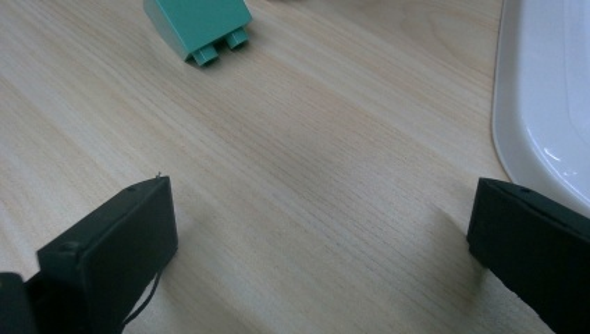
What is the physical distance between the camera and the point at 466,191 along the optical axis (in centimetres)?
10.5

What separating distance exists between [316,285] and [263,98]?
0.074 m

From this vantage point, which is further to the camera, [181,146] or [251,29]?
[251,29]

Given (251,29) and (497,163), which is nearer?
(497,163)

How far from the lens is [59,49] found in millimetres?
137

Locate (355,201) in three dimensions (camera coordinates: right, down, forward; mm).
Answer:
(21, 12, 103)

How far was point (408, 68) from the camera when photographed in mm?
131

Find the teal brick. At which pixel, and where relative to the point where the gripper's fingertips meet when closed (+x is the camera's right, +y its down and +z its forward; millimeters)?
(198, 24), offset (-47, -63, 7)

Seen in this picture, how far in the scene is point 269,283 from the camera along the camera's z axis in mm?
91

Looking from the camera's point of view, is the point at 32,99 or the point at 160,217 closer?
the point at 160,217

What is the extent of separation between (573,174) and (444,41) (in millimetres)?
77

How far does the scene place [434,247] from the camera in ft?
0.315

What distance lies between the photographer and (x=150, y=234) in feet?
0.230

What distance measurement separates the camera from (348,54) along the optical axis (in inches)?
5.28

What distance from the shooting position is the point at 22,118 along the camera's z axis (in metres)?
0.119

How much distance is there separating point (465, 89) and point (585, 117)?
4.3cm

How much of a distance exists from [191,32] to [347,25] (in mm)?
71

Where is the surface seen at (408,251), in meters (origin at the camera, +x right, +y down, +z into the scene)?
(0.036, 0.027, 0.096)
